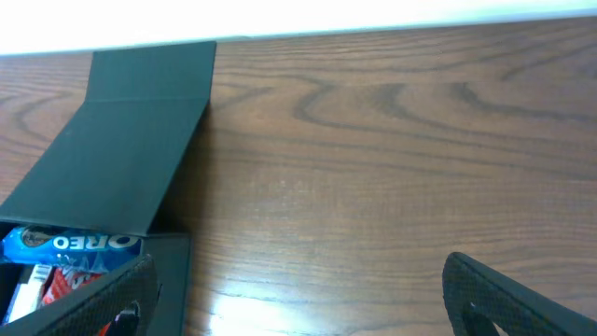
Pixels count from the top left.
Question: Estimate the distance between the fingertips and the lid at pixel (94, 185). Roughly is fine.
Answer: roughly 32 cm

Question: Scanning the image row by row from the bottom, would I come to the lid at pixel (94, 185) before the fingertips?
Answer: no

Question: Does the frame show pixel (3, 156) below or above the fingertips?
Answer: above

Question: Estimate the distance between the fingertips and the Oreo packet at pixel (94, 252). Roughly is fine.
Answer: roughly 30 cm

